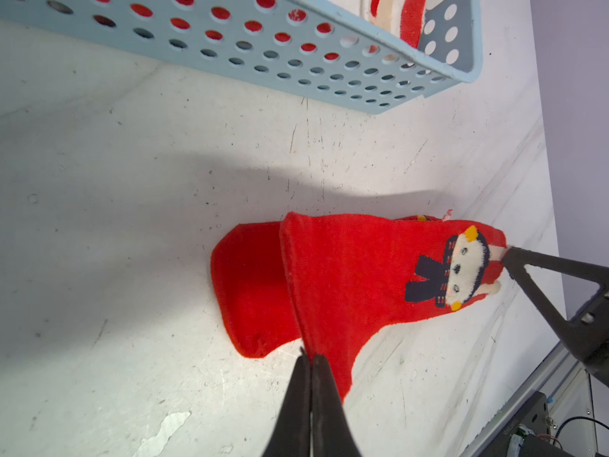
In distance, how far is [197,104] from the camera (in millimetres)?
159

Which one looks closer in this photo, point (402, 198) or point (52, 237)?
point (52, 237)

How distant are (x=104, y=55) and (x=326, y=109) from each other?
0.459 ft

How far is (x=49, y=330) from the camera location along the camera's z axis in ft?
0.412

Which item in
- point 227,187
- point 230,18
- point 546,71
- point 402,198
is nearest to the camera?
point 230,18

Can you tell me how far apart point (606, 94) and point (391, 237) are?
0.510 metres

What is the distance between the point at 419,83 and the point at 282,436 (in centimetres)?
19.2

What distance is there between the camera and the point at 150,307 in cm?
14.4

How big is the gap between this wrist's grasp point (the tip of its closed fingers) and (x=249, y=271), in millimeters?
82

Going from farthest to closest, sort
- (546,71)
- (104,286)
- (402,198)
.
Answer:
(546,71) → (402,198) → (104,286)

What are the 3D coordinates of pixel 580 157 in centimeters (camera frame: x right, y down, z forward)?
(48.0, -11.6, 42.2)

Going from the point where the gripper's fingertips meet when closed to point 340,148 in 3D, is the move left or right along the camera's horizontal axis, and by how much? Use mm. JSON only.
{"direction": "right", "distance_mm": 26}

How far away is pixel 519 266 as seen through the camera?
0.221m

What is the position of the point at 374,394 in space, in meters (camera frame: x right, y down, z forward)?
(0.060, 0.132, 0.217)

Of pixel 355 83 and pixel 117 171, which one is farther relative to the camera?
pixel 355 83

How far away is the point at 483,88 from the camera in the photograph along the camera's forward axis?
32.6cm

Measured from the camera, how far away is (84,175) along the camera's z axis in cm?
13.3

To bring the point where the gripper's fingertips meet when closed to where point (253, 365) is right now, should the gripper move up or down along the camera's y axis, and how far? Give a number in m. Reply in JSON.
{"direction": "down", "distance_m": 0.034}

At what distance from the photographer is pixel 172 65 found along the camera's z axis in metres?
0.154

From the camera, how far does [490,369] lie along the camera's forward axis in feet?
1.007

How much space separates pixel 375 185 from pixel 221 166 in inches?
5.17

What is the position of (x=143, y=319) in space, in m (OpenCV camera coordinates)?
(-0.086, 0.046, 0.143)

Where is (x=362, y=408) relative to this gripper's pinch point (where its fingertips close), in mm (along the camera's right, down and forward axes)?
(44, 89, 115)

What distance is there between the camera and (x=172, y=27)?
4.77 inches

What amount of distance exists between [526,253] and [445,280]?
7.6 cm

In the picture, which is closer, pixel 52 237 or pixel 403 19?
pixel 52 237

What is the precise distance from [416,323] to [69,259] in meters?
0.263
